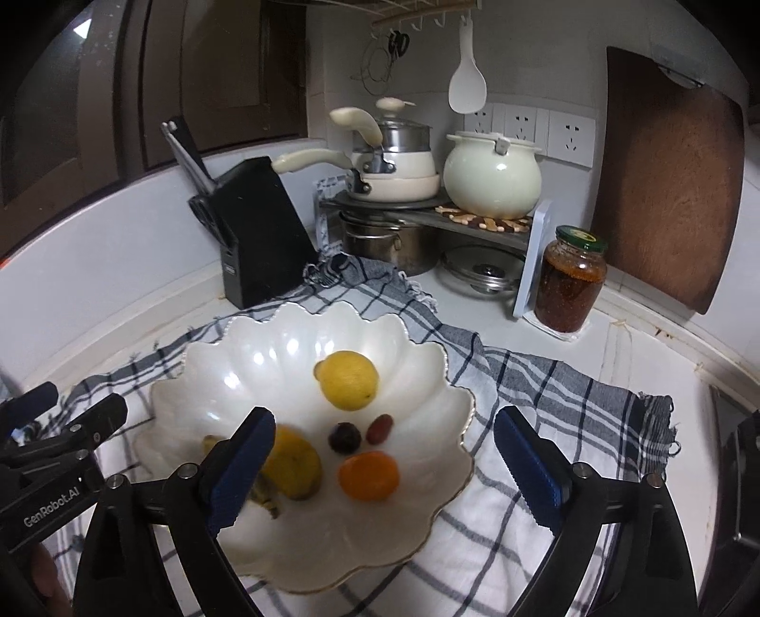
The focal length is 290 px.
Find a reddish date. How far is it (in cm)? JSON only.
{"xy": [380, 428], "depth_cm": 25.0}
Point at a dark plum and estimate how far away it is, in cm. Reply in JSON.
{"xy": [346, 438], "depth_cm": 23.6}
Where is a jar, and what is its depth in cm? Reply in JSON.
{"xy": [570, 280], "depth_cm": 34.0}
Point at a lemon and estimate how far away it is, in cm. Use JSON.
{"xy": [349, 380], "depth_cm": 25.7}
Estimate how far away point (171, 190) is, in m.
0.35
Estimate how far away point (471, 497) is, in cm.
21.3
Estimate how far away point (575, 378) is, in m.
0.30
